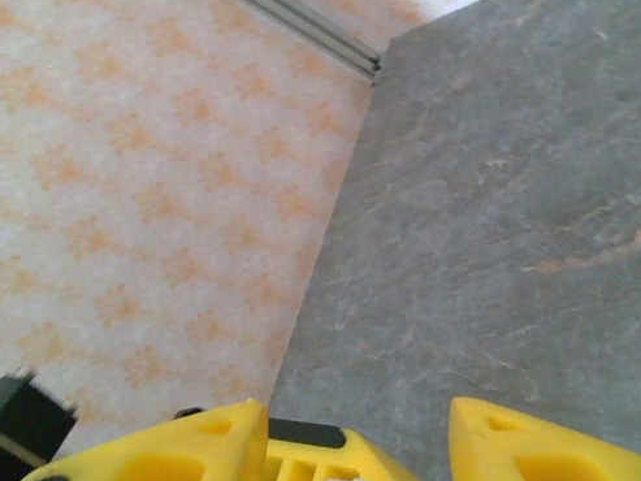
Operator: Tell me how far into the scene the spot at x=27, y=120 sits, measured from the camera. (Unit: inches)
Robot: 24.6
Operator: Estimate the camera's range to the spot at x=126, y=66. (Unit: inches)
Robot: 26.4
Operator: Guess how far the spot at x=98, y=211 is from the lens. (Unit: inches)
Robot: 26.3
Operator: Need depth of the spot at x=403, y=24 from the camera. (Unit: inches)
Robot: 27.6
